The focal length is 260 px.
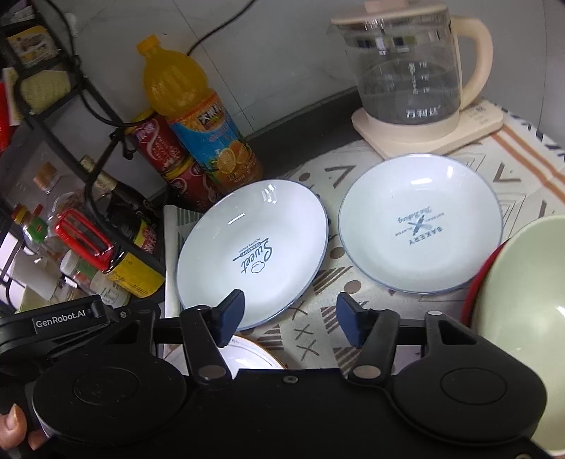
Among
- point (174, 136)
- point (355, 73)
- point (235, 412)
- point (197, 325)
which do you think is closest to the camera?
point (235, 412)

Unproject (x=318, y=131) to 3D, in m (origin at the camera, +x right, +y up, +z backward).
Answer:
(0.047, 0.171, -0.405)

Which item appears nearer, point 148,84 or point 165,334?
point 165,334

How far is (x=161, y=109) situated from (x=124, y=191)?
13.3 centimetres

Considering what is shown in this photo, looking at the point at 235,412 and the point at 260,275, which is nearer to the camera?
the point at 235,412

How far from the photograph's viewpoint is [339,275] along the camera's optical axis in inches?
10.32

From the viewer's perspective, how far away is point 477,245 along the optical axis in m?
0.20

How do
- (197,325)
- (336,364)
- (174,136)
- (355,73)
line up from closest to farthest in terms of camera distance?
(197,325), (336,364), (355,73), (174,136)

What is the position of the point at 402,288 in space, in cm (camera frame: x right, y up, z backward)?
(9.8, -4.6, -20.9)

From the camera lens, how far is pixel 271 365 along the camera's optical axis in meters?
0.21

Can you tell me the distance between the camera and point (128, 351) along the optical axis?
57mm

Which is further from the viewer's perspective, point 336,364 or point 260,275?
point 260,275

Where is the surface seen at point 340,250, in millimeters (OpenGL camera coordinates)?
(55, -15, -279)

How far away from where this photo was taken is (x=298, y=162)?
39.0 cm

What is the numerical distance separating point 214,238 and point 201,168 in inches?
4.22

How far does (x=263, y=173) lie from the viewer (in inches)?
15.93

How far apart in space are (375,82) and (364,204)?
0.472 feet

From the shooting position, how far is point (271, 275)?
0.29 m

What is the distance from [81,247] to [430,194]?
0.42 metres

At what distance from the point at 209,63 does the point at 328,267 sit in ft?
1.10

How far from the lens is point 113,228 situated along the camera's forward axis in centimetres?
23.8

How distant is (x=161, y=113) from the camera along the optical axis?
279 millimetres

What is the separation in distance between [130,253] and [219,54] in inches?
12.03
